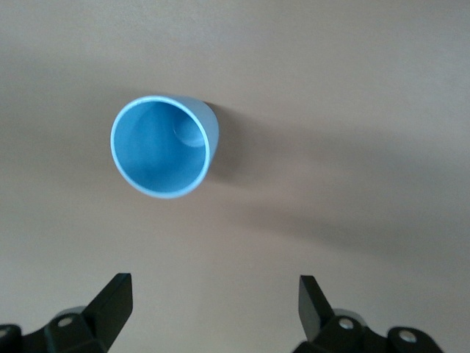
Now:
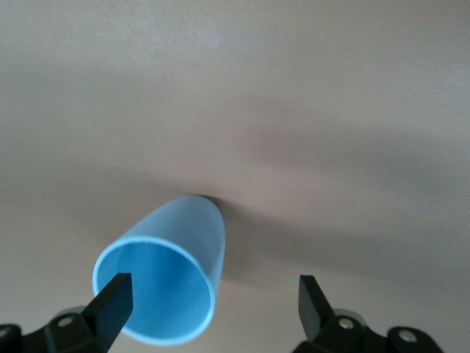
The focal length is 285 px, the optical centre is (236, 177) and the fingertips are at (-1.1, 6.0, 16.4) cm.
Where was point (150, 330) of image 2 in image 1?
[150, 184]
